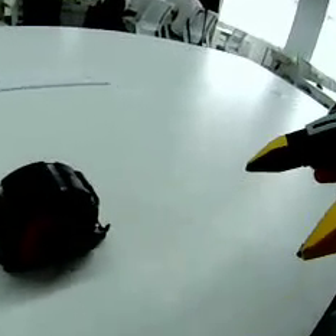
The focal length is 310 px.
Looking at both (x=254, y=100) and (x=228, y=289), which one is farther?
(x=254, y=100)

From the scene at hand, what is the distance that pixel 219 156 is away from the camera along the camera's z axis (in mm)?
508

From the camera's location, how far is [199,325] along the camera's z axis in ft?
0.790

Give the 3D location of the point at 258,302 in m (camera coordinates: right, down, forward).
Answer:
(0.101, 0.131, 0.286)

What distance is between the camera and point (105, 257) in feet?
0.863

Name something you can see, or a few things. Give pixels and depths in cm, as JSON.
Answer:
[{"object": "case", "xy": [45, 217], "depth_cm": 20.0}]

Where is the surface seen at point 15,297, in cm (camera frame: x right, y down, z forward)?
(-11.2, 9.9, 19.7)

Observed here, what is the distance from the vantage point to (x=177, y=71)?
88.1 centimetres

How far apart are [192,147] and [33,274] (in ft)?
1.109

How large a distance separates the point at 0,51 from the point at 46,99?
0.982ft

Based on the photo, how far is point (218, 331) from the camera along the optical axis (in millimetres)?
242

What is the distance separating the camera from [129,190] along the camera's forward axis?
1.150 feet

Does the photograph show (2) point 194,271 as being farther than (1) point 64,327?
Yes

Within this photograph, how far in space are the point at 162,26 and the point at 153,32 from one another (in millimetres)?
202

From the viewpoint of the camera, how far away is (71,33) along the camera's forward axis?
93.0cm

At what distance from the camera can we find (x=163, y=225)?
325 millimetres

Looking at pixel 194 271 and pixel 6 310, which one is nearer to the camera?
pixel 6 310

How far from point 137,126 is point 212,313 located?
32.4 centimetres
